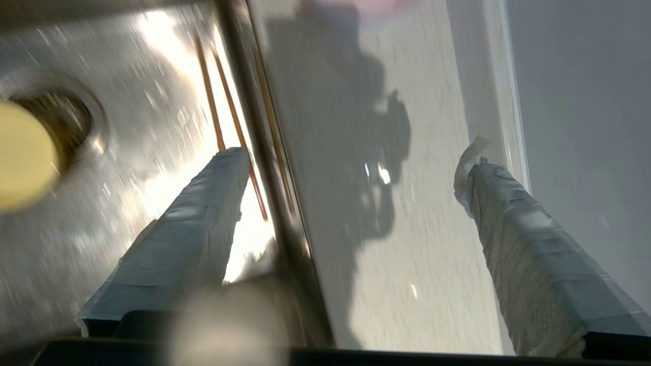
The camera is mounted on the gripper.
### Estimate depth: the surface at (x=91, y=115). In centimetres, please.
The camera is 40.3 centimetres from the surface at (x=91, y=115).

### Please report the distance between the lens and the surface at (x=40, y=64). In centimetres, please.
The surface at (x=40, y=64) sits about 38.6 centimetres away.

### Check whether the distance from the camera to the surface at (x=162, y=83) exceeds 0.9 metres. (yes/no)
no

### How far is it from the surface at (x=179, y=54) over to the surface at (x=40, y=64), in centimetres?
I'd say 15.7 centimetres.

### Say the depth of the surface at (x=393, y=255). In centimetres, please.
28.9 centimetres or so.

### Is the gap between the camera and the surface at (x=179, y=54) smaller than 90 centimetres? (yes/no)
yes

